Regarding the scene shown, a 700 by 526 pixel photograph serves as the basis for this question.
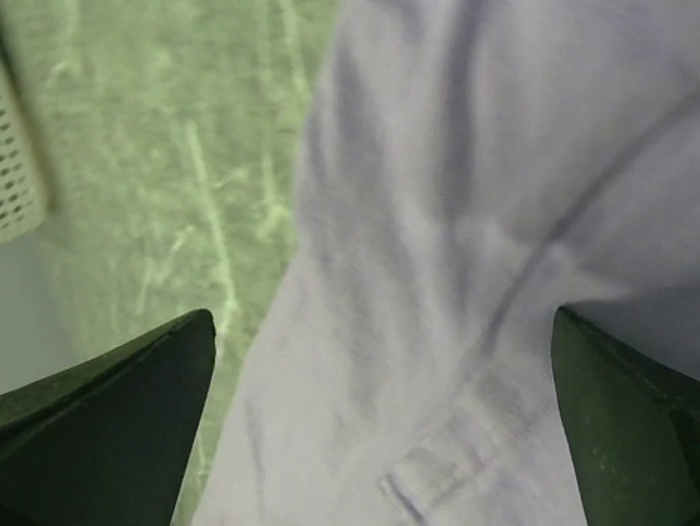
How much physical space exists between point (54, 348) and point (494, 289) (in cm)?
77.2

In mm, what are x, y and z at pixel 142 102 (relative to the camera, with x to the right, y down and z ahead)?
(-107, -84, 312)

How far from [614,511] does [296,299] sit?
178 mm

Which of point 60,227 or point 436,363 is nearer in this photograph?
point 436,363

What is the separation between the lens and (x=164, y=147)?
310 mm

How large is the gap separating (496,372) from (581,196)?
0.223 feet

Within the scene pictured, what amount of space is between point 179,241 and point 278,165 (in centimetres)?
13.4

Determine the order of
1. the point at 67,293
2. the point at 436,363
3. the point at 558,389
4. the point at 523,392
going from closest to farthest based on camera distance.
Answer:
the point at 558,389
the point at 523,392
the point at 436,363
the point at 67,293

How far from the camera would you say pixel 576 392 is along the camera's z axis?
4.80 inches

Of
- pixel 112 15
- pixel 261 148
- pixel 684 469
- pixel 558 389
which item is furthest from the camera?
pixel 112 15

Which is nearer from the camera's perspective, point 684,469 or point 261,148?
point 684,469

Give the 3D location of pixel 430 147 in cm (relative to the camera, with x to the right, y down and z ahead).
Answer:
(2.3, -3.3, 16.6)

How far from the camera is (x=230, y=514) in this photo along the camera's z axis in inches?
19.21

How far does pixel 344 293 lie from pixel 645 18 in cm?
14.8

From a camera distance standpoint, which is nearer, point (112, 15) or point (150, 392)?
point (150, 392)

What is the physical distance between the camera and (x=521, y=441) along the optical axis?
183mm

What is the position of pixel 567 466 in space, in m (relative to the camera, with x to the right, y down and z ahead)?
(0.065, 0.061, 0.171)

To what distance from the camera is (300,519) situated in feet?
1.191

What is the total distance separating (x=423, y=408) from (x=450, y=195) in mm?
90

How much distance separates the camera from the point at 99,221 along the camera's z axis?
45.8 cm

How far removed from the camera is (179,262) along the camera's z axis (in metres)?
0.358

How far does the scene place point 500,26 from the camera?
0.439 feet

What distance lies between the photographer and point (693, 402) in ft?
0.267
